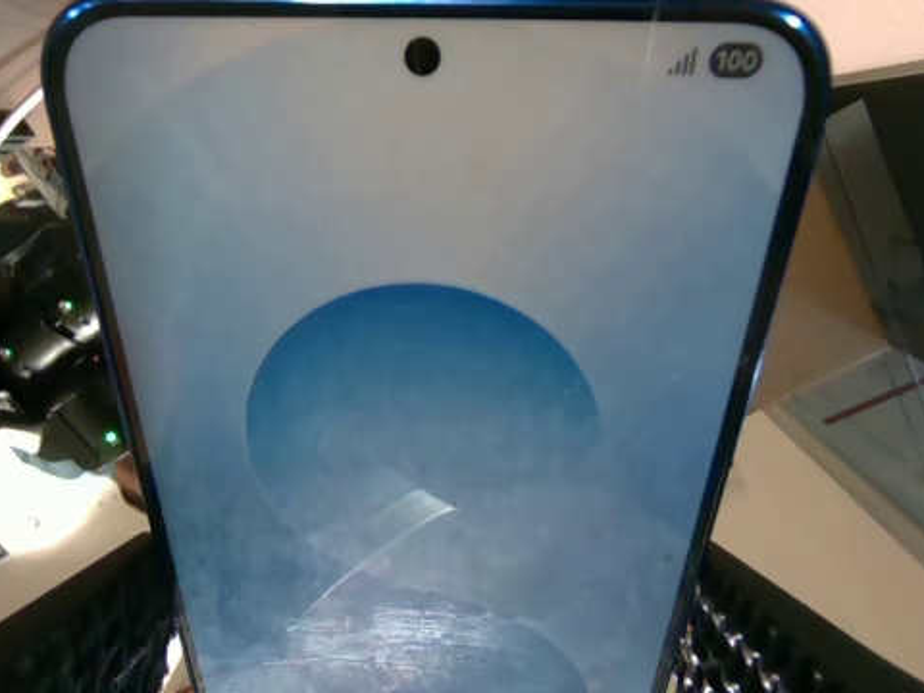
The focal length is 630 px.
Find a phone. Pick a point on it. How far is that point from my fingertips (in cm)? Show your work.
Where the fingertips would meet: at (423, 568), depth ≈ 9.5 cm
Phone: at (436, 208), depth ≈ 6.8 cm
Ahead = object depth − fingertip depth = 6.8 − 9.5 = -2.7 cm
Right of the fingertips ≈ 0.2 cm
Down from the fingertips ≈ -4.9 cm
Distance = √(ahead² + right² + down²) = √((-2.7)² + 0.2² + (-4.9)²) = 5.6 cm
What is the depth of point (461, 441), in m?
0.080
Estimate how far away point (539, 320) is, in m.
0.073
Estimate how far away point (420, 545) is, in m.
0.087
